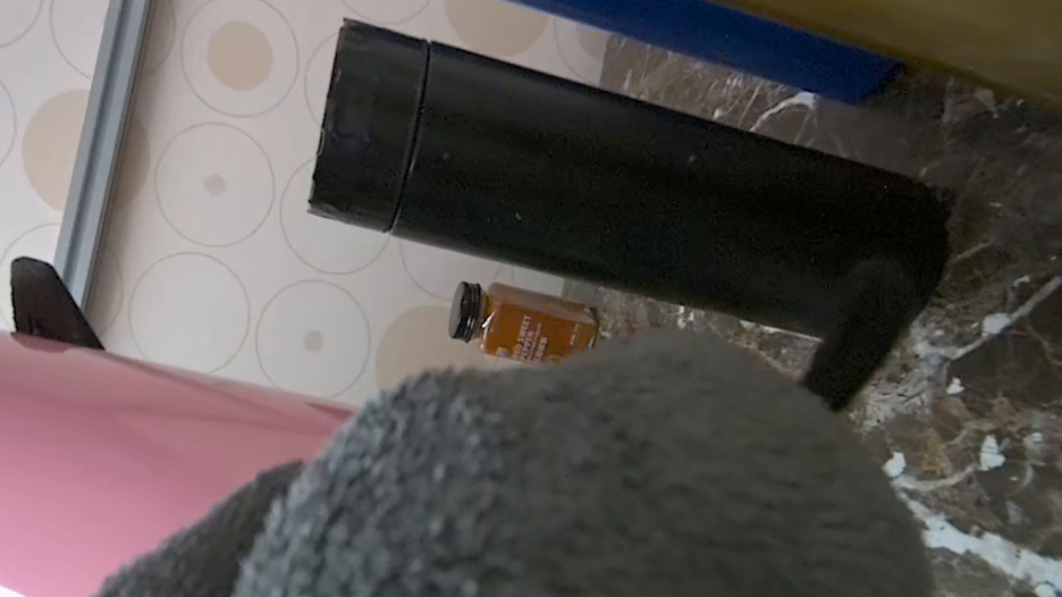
Imagine sliding the small amber bottle located at <530, 327> to where the lid located at <371, 114> is: how far left/right, up/down and forward/back does it go, by the camera's axes? Use mm. Count right and up and forward as positive.
Answer:
(-92, +65, -327)
Considering only width, is the lid narrow enough to pass between fingers opened to 70 millimetres? (yes/no)
Answer:
Yes
